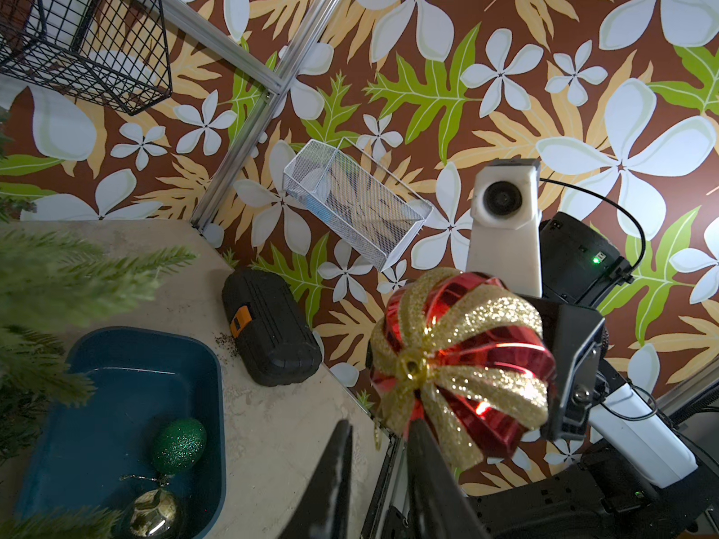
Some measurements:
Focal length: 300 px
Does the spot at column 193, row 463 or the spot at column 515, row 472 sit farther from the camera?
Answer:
the spot at column 515, row 472
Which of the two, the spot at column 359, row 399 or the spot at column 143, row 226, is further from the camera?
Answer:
the spot at column 359, row 399
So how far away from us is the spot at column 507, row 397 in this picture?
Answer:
3.9 inches
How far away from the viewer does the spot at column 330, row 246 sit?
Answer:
29.4 inches
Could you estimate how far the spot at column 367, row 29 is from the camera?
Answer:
25.3 inches
